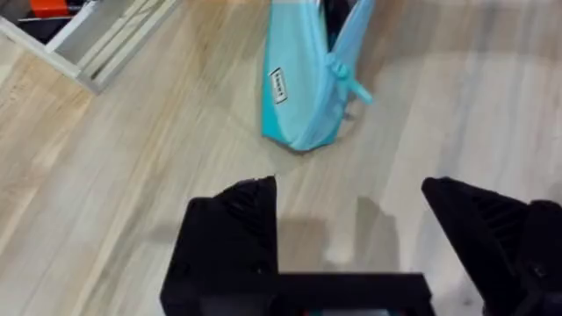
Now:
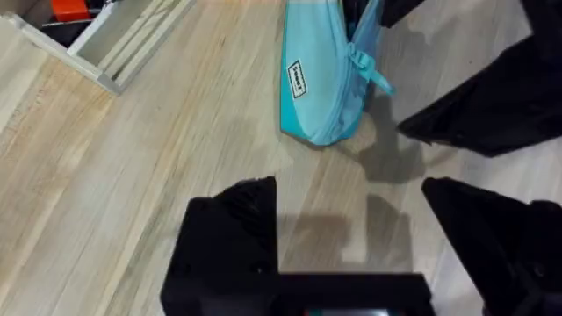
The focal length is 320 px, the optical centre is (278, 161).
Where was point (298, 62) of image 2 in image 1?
[279, 69]
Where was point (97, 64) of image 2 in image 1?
[75, 62]
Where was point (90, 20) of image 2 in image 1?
[69, 17]
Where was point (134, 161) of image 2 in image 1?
[113, 161]
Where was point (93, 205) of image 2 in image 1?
[68, 206]
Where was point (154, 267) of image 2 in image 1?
[130, 269]
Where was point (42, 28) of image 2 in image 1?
[18, 23]
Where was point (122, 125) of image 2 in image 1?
[101, 125]
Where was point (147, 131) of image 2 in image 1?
[126, 131]
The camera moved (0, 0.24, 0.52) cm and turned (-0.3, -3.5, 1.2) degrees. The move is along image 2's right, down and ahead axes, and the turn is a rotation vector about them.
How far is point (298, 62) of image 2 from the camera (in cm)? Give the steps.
In image 1: (279, 69)
Lens distortion: small
With the camera's turn undone = (279, 69) rotated by (0.3, 3.5, -1.2) degrees = (297, 67)
Parallax in y = 67 - 62 = 5 px, too small to triangulate
Depth by eye: about 29.6 cm
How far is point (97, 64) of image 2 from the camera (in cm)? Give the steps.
In image 1: (75, 62)
Lens distortion: small
With the camera's turn undone = (75, 62) rotated by (0.3, 3.5, -1.2) degrees = (99, 68)
Parallax in y = 68 - 64 = 4 px, too small to triangulate
Depth by eye: about 33.4 cm
